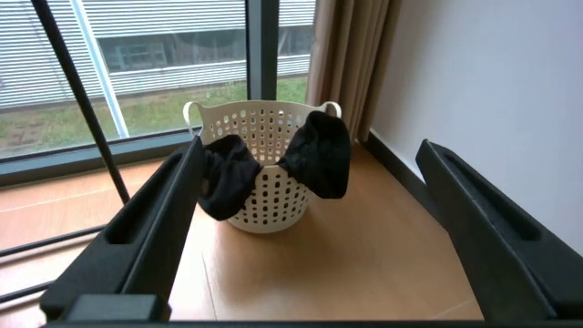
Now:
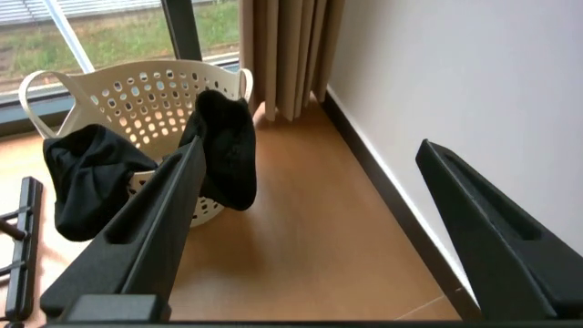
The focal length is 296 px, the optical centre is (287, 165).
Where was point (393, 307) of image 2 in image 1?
out of view
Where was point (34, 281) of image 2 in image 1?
out of view
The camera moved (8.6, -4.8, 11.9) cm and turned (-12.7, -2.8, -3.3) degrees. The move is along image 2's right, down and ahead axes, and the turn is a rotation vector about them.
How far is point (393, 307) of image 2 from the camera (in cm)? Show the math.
In image 1: out of view, so can't triangulate
Depth ~ 74.0 cm
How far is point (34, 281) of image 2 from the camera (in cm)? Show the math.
In image 1: out of view, so can't triangulate
Depth ~ 72.4 cm
